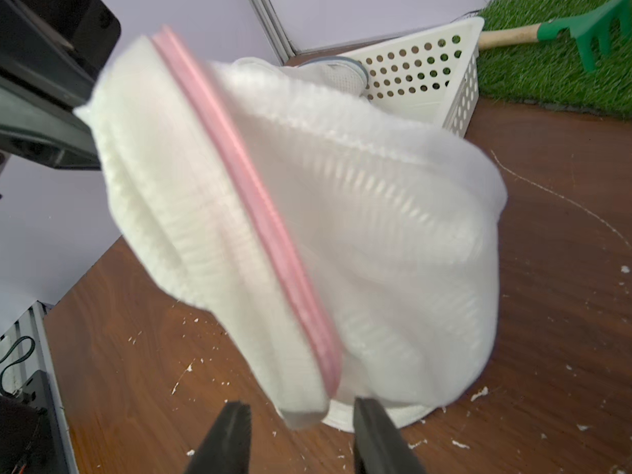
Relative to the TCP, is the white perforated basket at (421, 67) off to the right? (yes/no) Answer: Yes
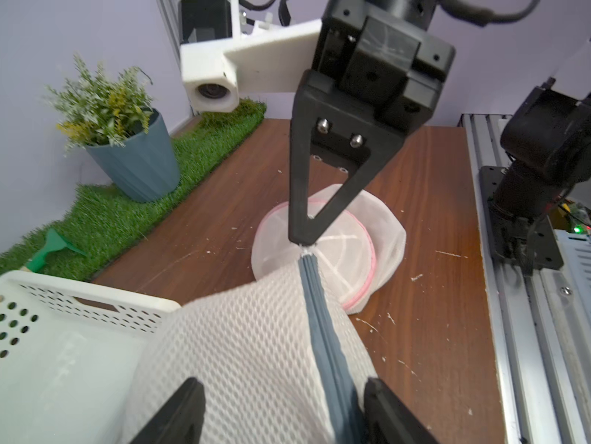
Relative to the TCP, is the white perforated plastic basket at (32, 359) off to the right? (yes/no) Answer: No
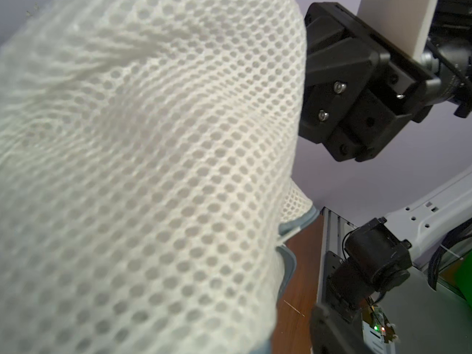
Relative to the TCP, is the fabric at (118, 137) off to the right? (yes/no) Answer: No
